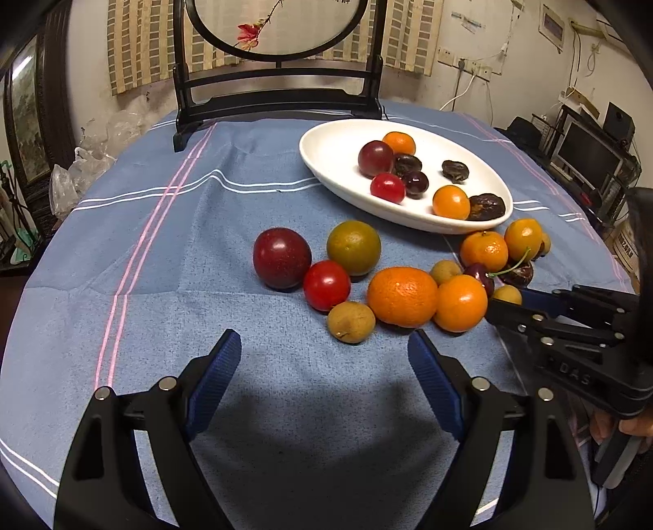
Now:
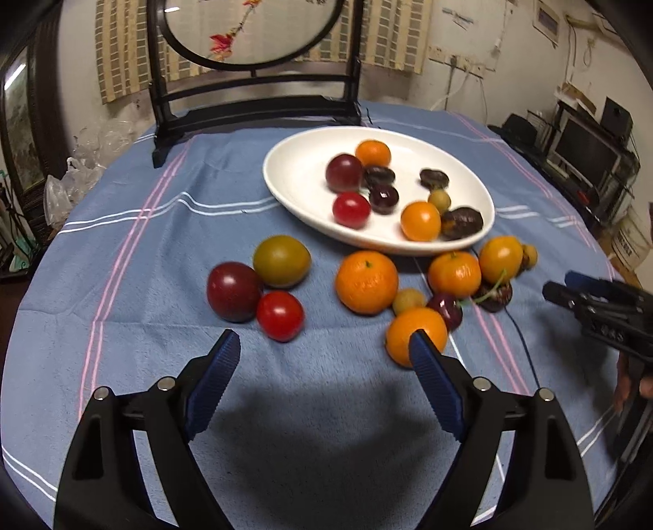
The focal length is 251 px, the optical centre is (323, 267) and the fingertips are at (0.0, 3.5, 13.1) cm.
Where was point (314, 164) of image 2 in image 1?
[343, 151]
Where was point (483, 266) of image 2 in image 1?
[510, 244]
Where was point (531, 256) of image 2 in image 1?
[546, 243]
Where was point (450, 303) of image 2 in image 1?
[484, 275]
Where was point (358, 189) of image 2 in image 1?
[389, 175]
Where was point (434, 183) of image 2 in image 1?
[456, 174]
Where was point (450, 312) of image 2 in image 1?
[485, 283]
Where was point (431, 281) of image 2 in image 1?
[463, 257]
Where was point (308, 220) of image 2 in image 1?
[350, 196]
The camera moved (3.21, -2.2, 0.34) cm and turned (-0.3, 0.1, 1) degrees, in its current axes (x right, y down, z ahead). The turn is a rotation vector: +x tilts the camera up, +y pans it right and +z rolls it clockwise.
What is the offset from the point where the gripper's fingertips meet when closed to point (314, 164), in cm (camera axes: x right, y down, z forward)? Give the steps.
Match in image 1: (343, 151)
Lens distortion: small
Without the rotation = (343, 151) rotated by (0.3, -0.1, -1) degrees = (341, 149)
Disparity in x = 341 − 314 = 27 px
Pixels from centre = 341 − 323 = 18 px
Depth = (focal length × move right − pixels from centre × move ahead) / disparity = (251 × 3.21 − 18 × 0.34) / 27 = (805.71 − 6.12) / 27 = 799.59 / 27 = 29.6 cm
Right of the camera ≈ -1.2 cm
Down from the camera ≈ -13.0 cm
Offset = (right, down, depth) − fingertips = (-1.2, -13.0, 29.6) − (0.0, 3.5, 13.1) = (-1.2, -16.5, 16.5) cm
If I closed now, would that point be between the fingertips? no
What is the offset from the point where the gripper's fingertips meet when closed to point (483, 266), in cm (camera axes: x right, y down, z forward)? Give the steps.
Match in image 1: (510, 244)
Lens distortion: too large to triangulate
Depth ≈ 16.4 cm
Right of the camera ≈ 12.2 cm
Down from the camera ≈ -0.1 cm
Offset = (right, down, depth) − fingertips = (12.2, -0.1, 16.4) − (0.0, 3.5, 13.1) = (12.2, -3.6, 3.3) cm
If I closed now, would that point be between the fingertips? no
